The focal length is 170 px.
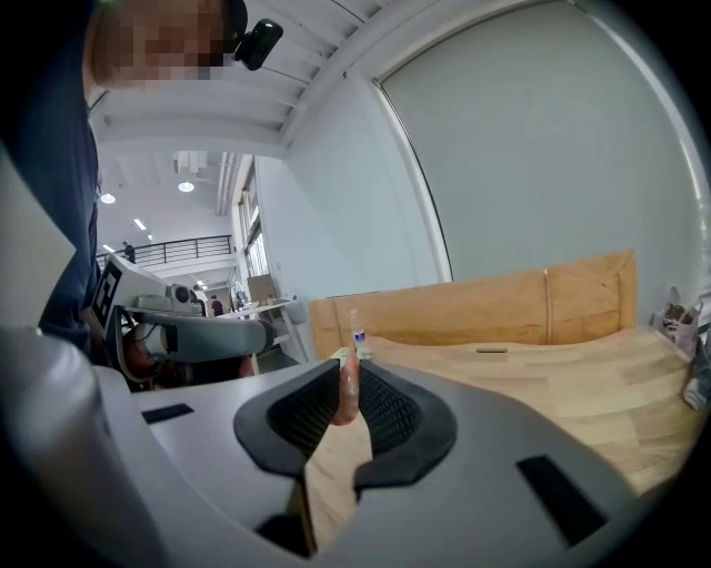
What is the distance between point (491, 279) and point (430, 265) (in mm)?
280

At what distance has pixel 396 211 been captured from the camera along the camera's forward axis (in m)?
0.85

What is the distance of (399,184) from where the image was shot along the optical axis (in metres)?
0.80

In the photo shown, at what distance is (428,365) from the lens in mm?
569

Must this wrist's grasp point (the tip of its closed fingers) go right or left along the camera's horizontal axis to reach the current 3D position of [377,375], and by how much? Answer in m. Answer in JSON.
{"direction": "right", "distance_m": 0.020}

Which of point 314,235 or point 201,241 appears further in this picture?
point 201,241

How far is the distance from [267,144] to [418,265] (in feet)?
6.41

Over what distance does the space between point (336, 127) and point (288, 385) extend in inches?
63.13

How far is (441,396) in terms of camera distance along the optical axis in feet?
0.20

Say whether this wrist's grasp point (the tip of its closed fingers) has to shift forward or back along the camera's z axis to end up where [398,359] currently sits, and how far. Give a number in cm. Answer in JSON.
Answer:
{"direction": "forward", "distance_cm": 56.6}

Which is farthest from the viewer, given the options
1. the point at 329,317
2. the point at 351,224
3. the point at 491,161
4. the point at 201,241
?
the point at 201,241

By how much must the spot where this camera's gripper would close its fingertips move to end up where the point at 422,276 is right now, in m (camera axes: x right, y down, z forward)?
(0.349, -0.071, 0.693)

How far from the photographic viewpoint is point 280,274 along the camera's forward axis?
2.23 metres

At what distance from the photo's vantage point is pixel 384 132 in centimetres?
78.8

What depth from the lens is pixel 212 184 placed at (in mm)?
4185

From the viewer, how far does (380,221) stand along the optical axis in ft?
3.07

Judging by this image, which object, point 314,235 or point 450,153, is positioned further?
point 314,235

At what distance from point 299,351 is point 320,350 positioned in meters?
0.25

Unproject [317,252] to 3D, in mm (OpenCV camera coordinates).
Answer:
(-329, -251, 1466)

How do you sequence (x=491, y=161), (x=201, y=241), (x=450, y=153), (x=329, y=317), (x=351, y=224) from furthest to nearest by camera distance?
(x=201, y=241) → (x=329, y=317) → (x=351, y=224) → (x=450, y=153) → (x=491, y=161)

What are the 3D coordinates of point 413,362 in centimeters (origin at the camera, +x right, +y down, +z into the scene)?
(24.3, 33.3, 62.1)

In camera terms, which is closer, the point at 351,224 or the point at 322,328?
the point at 351,224

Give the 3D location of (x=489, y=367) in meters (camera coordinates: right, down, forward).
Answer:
(0.446, 0.289, 0.427)

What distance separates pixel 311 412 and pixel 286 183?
2218 mm

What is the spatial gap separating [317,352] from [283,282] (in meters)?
1.08

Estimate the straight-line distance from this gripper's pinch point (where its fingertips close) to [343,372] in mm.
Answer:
9

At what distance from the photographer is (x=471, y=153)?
65.2cm
